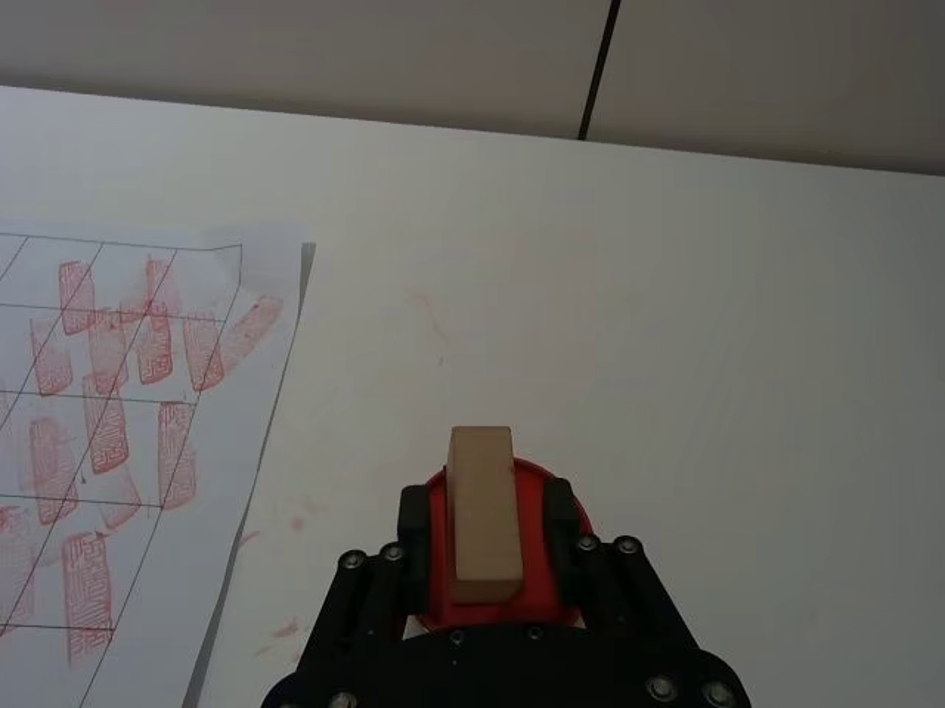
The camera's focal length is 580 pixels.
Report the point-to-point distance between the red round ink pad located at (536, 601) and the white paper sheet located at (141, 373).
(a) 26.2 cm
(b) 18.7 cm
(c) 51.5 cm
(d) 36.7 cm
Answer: (b)
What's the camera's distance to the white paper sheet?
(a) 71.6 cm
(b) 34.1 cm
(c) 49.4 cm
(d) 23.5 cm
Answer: (d)
